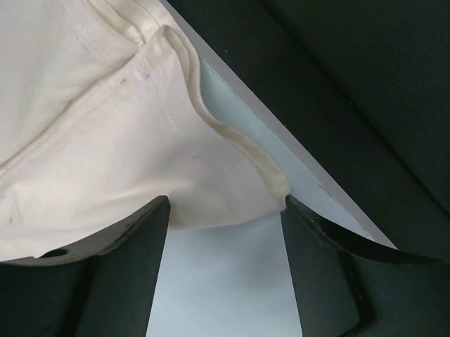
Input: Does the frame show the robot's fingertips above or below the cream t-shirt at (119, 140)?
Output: The robot's fingertips appear below the cream t-shirt at (119, 140) in the frame.
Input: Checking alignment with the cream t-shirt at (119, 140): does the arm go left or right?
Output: It's left for the cream t-shirt at (119, 140).
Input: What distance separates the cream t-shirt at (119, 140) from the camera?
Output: It's roughly 15 cm from the lens.
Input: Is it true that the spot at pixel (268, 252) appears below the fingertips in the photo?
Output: Yes.
